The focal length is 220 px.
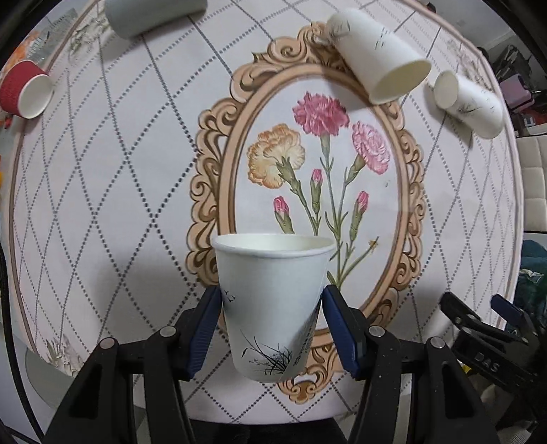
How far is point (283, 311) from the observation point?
9.3 cm

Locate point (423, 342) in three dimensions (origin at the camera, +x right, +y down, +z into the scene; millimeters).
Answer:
(184, 143, 188)

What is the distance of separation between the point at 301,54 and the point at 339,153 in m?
0.111

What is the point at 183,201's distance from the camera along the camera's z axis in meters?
0.161

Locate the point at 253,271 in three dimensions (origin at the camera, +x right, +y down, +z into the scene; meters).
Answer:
(-0.008, 0.021, 0.090)

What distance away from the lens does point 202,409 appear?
0.162 m

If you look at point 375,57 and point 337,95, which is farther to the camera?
point 337,95

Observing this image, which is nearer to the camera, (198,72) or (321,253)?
(321,253)

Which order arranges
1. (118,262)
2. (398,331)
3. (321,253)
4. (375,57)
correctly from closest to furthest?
(321,253) → (375,57) → (118,262) → (398,331)

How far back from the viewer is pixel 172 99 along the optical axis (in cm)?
15.7

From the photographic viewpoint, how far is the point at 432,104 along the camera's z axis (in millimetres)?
184

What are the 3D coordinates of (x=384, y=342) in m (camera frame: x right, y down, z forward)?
(0.040, 0.042, 0.062)

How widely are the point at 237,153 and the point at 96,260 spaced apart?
0.533 feet

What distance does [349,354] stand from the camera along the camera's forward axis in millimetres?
64

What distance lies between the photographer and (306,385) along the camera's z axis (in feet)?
0.567

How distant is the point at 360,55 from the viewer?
13.3 centimetres

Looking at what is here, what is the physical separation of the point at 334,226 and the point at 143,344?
15.4 cm

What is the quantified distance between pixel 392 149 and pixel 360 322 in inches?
6.60

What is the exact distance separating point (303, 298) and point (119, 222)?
16.2 centimetres

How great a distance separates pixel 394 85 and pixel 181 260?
235 mm

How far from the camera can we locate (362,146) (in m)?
0.174

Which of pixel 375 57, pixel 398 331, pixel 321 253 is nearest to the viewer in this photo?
pixel 321 253

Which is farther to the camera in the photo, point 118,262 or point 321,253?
point 118,262
